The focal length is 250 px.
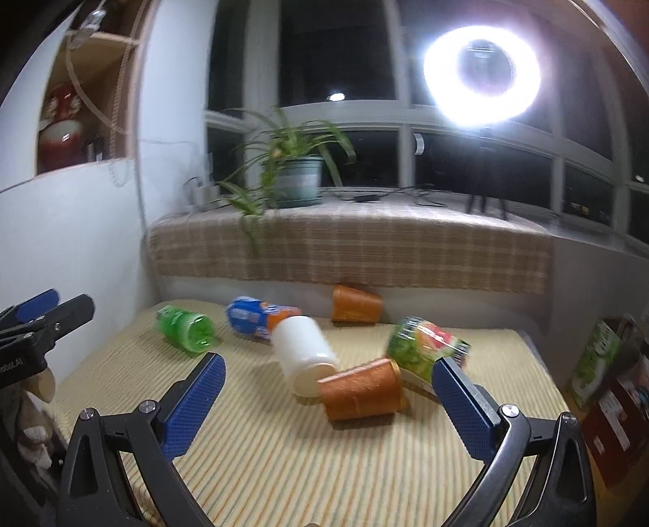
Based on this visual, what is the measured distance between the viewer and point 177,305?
528 millimetres

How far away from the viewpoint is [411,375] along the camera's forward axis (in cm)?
27.9

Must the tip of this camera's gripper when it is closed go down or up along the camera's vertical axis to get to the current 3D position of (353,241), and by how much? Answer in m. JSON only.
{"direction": "up", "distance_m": 0.106}

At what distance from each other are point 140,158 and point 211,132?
0.406 meters

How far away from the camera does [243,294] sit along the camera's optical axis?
531 mm

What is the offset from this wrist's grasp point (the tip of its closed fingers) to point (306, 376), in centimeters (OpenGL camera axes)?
(-2.4, -7.2, -14.0)

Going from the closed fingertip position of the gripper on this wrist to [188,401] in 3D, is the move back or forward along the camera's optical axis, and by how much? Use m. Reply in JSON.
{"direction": "back", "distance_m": 0.058}

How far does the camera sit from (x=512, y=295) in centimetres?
40.1

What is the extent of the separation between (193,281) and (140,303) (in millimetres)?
183

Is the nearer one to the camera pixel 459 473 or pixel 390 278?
pixel 459 473

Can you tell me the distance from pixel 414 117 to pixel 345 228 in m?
0.891

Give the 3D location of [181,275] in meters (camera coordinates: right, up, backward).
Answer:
(-0.361, 0.015, -0.548)

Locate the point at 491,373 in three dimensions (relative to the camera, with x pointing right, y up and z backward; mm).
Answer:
(250, -139, -300)

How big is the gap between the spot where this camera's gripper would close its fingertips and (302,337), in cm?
18.3

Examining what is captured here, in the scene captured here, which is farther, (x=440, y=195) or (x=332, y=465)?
(x=440, y=195)

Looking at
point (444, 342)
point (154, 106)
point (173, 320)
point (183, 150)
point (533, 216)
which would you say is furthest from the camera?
point (533, 216)

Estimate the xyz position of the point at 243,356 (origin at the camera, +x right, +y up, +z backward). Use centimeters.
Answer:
(-13.2, -12.0, -37.0)

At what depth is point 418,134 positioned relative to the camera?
963 millimetres

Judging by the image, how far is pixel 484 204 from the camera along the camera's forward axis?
18.45 inches

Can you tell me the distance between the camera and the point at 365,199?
0.601 meters

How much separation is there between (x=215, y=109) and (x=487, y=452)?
121.7cm

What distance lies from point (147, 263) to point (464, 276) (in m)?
0.757

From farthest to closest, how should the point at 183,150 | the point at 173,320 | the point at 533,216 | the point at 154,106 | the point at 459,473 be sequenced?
1. the point at 533,216
2. the point at 183,150
3. the point at 154,106
4. the point at 173,320
5. the point at 459,473

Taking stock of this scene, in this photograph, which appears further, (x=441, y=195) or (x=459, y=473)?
(x=441, y=195)

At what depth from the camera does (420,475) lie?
18.1cm

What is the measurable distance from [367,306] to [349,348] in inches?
3.26

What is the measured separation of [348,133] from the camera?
3.416 feet
